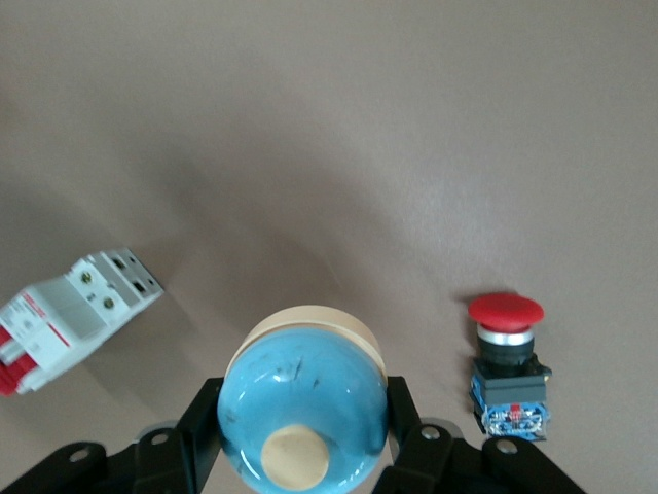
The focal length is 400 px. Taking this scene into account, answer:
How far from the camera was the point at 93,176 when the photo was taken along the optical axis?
239 millimetres

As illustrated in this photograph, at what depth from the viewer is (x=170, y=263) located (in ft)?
0.80

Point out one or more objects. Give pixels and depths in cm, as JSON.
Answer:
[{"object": "bell", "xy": [302, 408], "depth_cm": 12.0}]

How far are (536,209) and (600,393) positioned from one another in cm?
12.0

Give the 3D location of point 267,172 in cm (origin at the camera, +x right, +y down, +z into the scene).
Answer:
(-3.7, -4.4, 23.2)

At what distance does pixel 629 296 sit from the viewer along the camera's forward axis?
22.8 centimetres

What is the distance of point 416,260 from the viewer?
0.767ft

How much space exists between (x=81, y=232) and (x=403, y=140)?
20.3 centimetres

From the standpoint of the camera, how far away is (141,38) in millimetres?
225

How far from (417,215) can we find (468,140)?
5.0cm

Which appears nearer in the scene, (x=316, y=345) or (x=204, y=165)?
(x=316, y=345)

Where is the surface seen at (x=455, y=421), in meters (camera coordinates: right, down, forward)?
(0.077, 0.107, 0.246)

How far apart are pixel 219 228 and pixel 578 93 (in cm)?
21.6

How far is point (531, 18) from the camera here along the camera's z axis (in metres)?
0.21

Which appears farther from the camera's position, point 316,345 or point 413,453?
point 316,345

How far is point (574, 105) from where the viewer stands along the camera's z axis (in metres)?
0.22

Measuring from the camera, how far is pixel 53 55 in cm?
22.9
